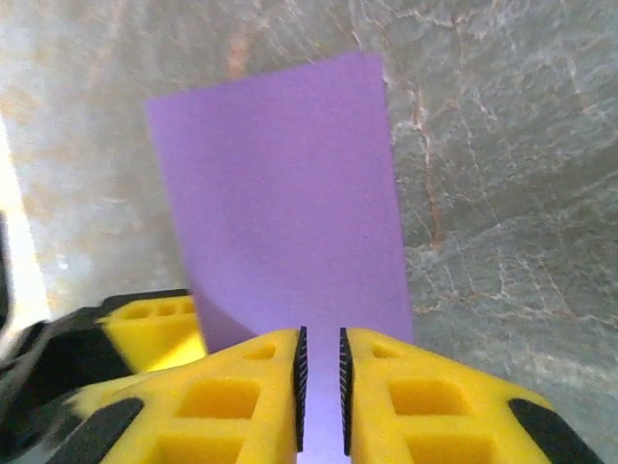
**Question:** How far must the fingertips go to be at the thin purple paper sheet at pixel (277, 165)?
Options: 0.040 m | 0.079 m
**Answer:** 0.079 m

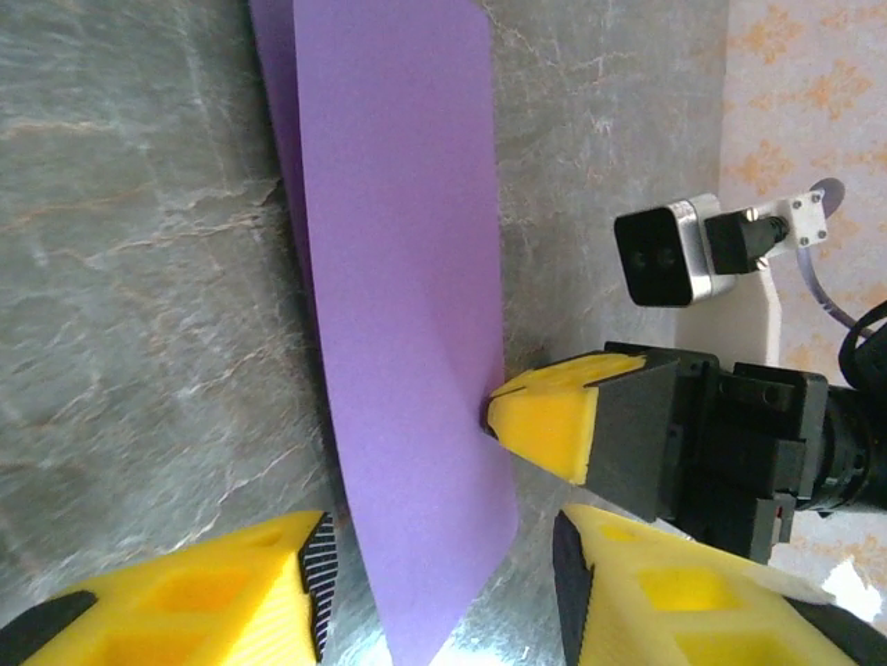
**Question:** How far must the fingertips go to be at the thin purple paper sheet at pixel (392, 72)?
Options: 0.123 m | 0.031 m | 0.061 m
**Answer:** 0.123 m

